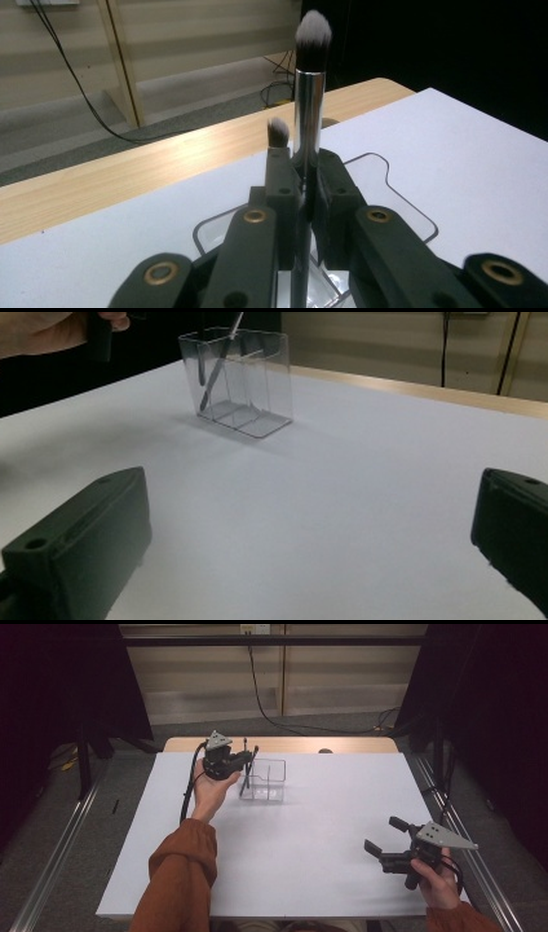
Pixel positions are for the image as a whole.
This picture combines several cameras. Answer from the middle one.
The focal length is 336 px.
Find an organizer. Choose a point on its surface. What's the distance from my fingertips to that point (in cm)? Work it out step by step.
Where the fingertips would meet: at (306, 475), depth ≈ 11.2 cm
Organizer: at (251, 380), depth ≈ 33.3 cm
Forward = object depth - fingertip depth = 33.3 - 11.2 = 22.1 cm
Right of the fingertips ≈ -3.7 cm
Down from the fingertips ≈ -8.2 cm
Total distance = sqrt(forward^2 + right^2 + down^2) = sqrt(22.1^2 + (-3.7)^2 + (-8.2)^2) = 23.9 cm
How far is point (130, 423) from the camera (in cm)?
43.5
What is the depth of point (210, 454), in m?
0.35
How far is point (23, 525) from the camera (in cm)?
27.5
